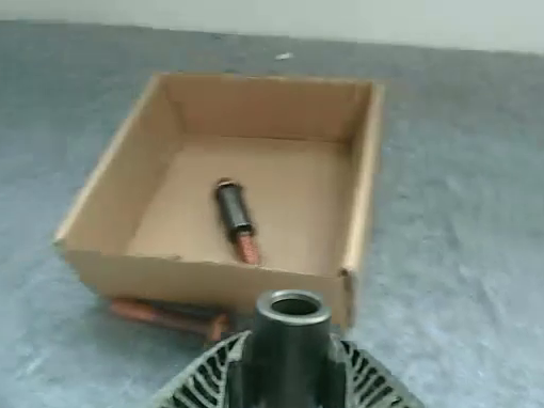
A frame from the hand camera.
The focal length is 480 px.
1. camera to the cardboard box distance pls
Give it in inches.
It's about 12.1 inches away.
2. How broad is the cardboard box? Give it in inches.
Looks like 6.2 inches.
